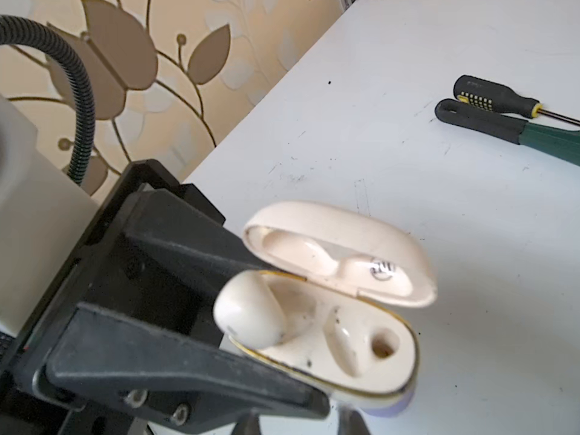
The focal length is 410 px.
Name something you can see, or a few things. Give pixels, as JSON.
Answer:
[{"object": "cream charging case", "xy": [335, 340]}]

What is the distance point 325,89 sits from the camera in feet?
2.036

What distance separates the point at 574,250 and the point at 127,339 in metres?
0.335

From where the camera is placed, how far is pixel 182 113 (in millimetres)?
687

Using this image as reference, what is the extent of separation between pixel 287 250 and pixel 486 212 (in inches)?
12.17

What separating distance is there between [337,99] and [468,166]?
0.239 metres

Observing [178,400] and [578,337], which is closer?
[178,400]

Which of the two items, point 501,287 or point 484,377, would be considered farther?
point 501,287

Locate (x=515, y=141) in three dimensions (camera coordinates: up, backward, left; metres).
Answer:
(0.071, -0.400, -0.224)

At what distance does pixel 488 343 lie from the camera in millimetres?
306

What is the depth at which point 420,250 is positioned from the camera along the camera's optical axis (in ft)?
0.341

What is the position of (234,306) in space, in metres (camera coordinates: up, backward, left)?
(-0.021, -0.104, 0.014)

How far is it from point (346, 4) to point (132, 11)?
44.3 cm

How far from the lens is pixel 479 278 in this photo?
33.9cm

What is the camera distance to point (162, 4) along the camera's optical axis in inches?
23.96

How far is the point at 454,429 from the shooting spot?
0.930 ft

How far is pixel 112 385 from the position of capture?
12.5 centimetres

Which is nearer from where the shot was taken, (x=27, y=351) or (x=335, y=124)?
(x=27, y=351)
